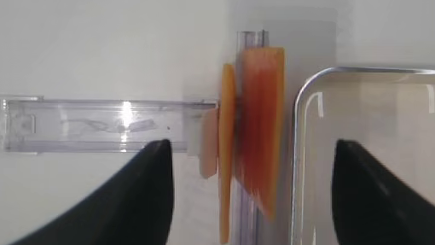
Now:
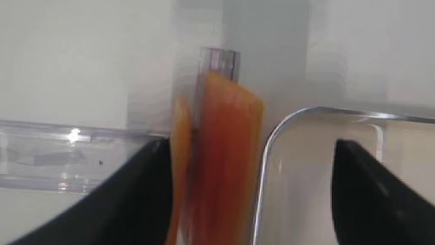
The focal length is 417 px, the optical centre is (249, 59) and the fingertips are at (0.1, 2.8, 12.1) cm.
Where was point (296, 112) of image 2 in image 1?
[320, 72]
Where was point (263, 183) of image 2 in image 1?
[297, 136]
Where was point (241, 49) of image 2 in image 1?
[270, 30]
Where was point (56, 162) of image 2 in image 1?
[134, 129]
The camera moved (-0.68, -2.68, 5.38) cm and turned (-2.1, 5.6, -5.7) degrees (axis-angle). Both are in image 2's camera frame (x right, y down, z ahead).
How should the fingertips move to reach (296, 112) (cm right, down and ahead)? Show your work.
In image 1: (320, 72)
Lens distortion: small
With the camera's turn undone = (320, 72) rotated by (2.1, -5.6, 5.7) degrees = (278, 62)
Shift in y = 62 - 112 = -50 px
Pixels from centre = 62 - 59 = 3 px
Depth = (focal length * move down - pixels from centre * move ahead) / shift = (417 * (-2.68) - 3 * 5.38) / (-50) = (-1117.56 - 16.14) / (-50) = -1133.7 / (-50) = 22.7 cm
Right of the camera = (x - centre x) * depth / focal length = (296 - 249) * 22.7 / 417 = 2.6 cm
Down from the camera = (y - centre y) * depth / focal length = (112 - 59) * 22.7 / 417 = 2.9 cm
Offset = (right, down, depth) - fingertips = (2.6, 2.9, 22.7) - (0.1, 2.8, 12.1) = (2.5, 0.1, 10.6) cm
Is that point where the fingertips would close? no
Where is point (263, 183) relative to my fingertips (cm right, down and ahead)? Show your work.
In image 1: (297, 136)
Lens distortion: small
With the camera's turn undone = (297, 136) rotated by (2.1, -5.6, 5.7) degrees = (249, 122)
Shift in y = 122 - 183 = -61 px
Pixels from centre = 122 - 59 = 63 px
Depth = (focal length * move down - pixels from centre * move ahead) / shift = (417 * (-2.68) - 63 * 5.38) / (-61) = (-1117.56 - 338.94) / (-61) = -1456.5 / (-61) = 23.9 cm
Right of the camera = (x - centre x) * depth / focal length = (263 - 249) * 23.9 / 417 = 0.8 cm
Down from the camera = (y - centre y) * depth / focal length = (183 - 59) * 23.9 / 417 = 7.1 cm
Offset = (right, down, depth) - fingertips = (0.8, 7.1, 23.9) - (0.1, 2.8, 12.1) = (0.7, 4.3, 11.8) cm
Is that point where the fingertips would close? no
